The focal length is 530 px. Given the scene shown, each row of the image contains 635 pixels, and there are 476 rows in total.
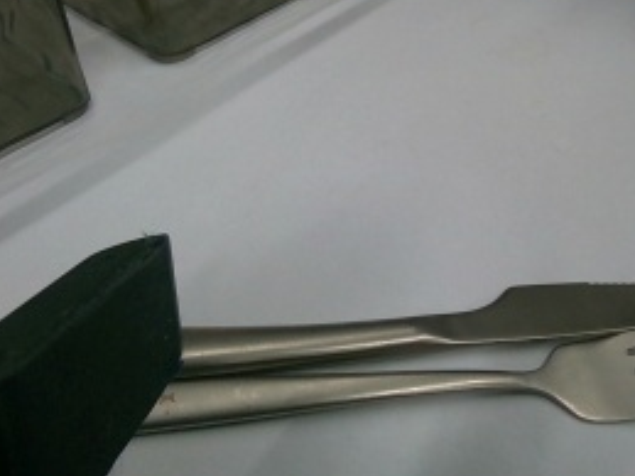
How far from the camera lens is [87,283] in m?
0.07

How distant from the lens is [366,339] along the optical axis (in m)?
0.14

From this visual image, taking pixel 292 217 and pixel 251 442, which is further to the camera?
pixel 292 217

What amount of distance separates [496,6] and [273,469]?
251 mm

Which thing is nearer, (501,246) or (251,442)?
(251,442)

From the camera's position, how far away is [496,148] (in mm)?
198

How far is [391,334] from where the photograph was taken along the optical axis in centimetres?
14.3

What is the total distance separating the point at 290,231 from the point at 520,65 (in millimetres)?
145

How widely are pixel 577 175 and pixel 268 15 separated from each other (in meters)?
0.15

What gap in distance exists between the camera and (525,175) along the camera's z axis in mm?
190

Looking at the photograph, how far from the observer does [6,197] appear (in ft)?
0.57

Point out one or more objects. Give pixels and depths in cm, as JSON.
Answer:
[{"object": "steel fork", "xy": [609, 376], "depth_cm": 13.7}, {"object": "steel knife", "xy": [557, 307], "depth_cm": 15.1}]

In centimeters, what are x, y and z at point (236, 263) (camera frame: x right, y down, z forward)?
(-2.3, 0.7, 16.1)

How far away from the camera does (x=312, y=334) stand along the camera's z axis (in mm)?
143

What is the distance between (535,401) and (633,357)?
3.3 centimetres

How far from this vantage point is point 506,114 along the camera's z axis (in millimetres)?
212

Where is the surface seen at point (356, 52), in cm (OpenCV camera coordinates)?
(1.8, -8.2, 23.3)

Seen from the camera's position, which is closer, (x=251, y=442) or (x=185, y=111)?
(x=251, y=442)
